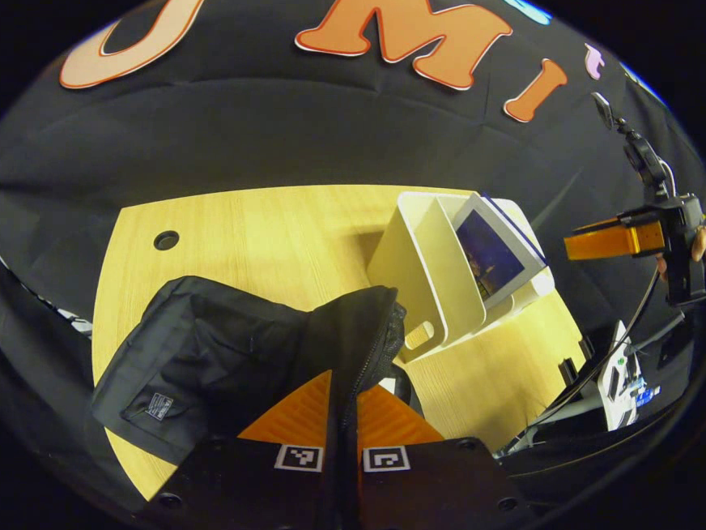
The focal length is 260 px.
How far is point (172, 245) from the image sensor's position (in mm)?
441

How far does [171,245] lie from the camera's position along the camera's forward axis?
17.35 inches

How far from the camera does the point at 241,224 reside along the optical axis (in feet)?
1.708

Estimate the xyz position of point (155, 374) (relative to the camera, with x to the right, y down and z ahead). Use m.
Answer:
(-0.256, 0.161, 0.236)

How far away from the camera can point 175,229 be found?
1.534ft

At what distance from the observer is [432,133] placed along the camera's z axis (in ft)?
1.808

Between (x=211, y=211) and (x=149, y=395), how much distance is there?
458 millimetres

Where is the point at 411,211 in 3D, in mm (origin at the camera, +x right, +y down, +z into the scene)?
(101, -104, 426)

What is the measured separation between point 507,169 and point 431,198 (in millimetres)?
568

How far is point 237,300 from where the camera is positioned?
353 mm

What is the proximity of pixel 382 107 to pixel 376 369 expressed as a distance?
0.541 metres

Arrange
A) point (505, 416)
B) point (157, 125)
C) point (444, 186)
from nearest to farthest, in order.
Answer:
point (157, 125) < point (505, 416) < point (444, 186)

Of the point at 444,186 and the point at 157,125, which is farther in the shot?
the point at 444,186

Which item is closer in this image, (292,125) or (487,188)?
(292,125)

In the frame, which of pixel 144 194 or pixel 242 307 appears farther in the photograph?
pixel 144 194

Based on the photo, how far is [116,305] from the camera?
0.324 m

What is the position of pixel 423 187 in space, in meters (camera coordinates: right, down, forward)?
(0.231, -0.284, 0.784)

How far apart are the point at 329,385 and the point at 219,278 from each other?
0.389 m

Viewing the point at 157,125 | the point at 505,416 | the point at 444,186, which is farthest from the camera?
the point at 444,186

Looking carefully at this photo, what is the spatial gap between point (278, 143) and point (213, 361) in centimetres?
47.8

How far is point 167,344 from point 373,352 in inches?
12.07

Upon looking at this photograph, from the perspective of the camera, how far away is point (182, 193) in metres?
0.499

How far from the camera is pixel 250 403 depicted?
0.926 ft
